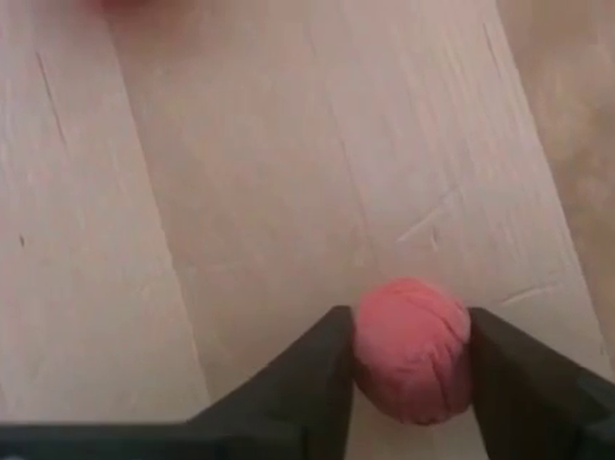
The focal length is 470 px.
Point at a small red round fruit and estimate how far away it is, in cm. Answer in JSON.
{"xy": [413, 348], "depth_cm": 9.2}
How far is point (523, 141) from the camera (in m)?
0.11
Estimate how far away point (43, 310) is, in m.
0.11
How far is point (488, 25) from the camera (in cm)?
11.2
